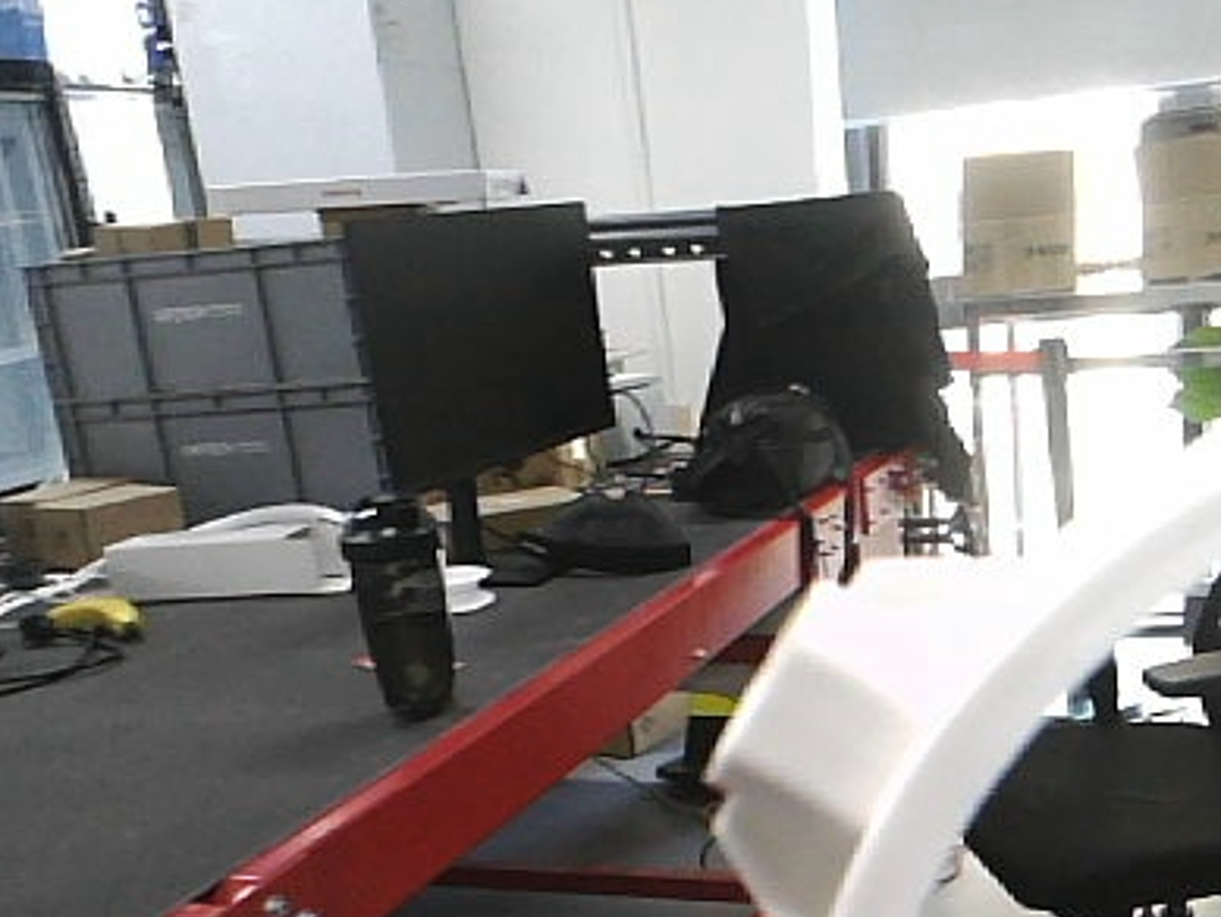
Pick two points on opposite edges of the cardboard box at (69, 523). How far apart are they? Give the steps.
Actual size ≈ 24.1 cm
Endpoints: (8, 534), (181, 505)
Apparent size = √((181 - 8)² + (534 - 505)²) = 175 px
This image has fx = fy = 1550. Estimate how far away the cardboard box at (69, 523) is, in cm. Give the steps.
Depth = focal length × actual size / apparent size = 1550 × 24.1 / 175 = 213.5 cm
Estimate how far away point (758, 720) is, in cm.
11.1
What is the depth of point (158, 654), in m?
1.719
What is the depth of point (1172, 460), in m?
0.088
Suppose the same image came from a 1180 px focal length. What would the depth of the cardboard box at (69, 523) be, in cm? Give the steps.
Depth = focal length × actual size / apparent size = 1180 × 24.1 / 175 = 162.5 cm
